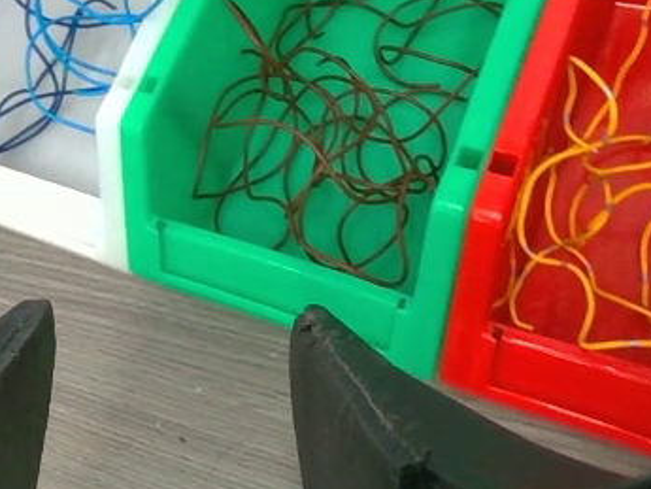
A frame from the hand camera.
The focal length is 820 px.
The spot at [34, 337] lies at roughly 122 mm from the camera.
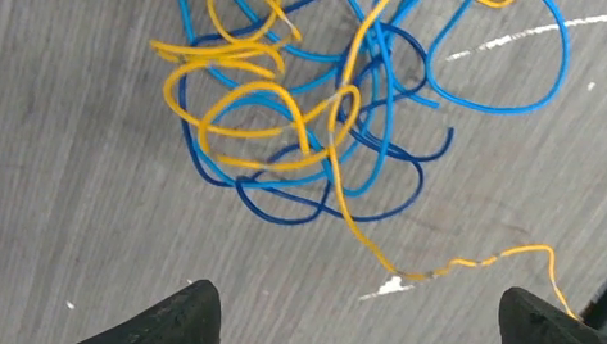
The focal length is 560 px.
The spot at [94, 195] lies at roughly 205 mm from the camera.
